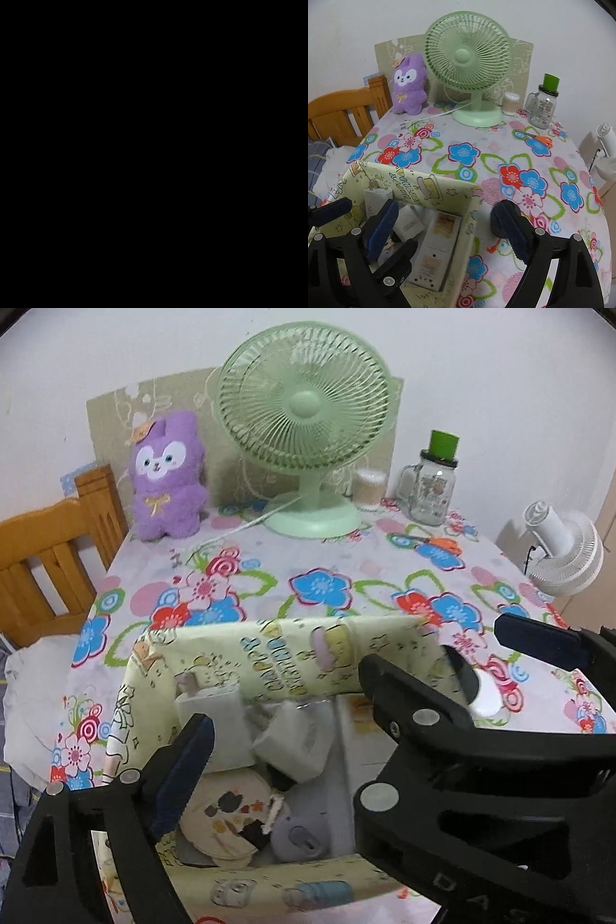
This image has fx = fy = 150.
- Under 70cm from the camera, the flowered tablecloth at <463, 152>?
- yes
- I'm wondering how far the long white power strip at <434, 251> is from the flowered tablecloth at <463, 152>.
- 23.2cm
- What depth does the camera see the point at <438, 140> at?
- 37.8cm
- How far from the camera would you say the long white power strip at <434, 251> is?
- 16.4cm
